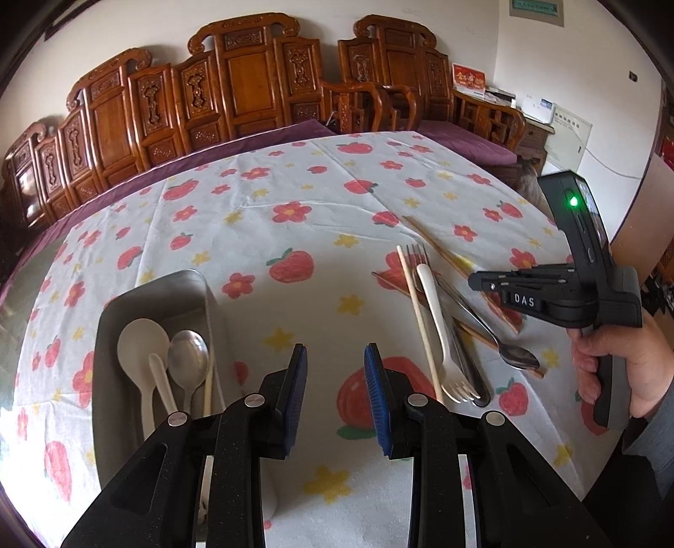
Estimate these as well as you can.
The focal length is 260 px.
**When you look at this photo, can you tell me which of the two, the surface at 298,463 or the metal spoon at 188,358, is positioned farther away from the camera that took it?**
Between the surface at 298,463 and the metal spoon at 188,358, the greater distance from the camera belongs to the metal spoon at 188,358.

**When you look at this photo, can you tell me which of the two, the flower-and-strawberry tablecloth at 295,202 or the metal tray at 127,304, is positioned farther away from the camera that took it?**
Between the flower-and-strawberry tablecloth at 295,202 and the metal tray at 127,304, the greater distance from the camera belongs to the flower-and-strawberry tablecloth.

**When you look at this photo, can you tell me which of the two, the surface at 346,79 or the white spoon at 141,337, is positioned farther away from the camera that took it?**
Between the surface at 346,79 and the white spoon at 141,337, the greater distance from the camera belongs to the surface at 346,79.

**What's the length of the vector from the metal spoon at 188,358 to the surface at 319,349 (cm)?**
A straight line from the metal spoon at 188,358 to the surface at 319,349 would be 11.2 centimeters long.

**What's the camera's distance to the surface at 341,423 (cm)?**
The surface at 341,423 is at a depth of 17.2 centimeters.

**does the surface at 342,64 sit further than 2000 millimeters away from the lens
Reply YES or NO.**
NO

